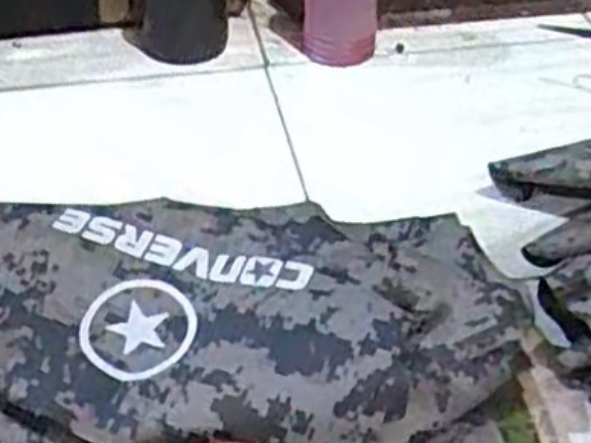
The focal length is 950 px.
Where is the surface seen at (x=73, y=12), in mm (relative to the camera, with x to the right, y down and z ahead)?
(-282, -265, 1204)

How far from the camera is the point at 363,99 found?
107.4cm

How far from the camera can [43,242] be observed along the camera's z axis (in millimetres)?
673

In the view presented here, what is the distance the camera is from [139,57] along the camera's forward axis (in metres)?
1.139

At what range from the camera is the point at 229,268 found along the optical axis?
652mm

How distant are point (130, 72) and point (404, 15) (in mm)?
349

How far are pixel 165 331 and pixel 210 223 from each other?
10.0 centimetres

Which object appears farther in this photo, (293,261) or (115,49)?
(115,49)

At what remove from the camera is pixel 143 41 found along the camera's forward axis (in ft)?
3.843

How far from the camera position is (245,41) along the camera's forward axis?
1.150 m

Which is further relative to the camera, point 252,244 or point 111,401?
point 252,244

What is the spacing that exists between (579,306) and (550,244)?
6.6cm

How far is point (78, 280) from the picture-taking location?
0.655 metres

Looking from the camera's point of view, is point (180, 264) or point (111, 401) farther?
point (180, 264)

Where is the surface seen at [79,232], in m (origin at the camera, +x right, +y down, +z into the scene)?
(-0.157, 0.008, 0.682)

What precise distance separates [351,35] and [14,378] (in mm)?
618

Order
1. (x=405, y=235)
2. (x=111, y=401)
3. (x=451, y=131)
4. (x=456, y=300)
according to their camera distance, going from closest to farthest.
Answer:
(x=111, y=401) → (x=456, y=300) → (x=405, y=235) → (x=451, y=131)

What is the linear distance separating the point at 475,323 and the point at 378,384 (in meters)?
0.105

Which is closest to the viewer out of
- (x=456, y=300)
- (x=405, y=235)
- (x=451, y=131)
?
(x=456, y=300)

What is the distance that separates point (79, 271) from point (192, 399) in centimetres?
13.9

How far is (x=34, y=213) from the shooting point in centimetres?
69.3

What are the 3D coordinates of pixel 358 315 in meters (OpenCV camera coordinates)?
(0.040, 0.060, 0.600)

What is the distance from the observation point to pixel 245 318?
62.4 cm
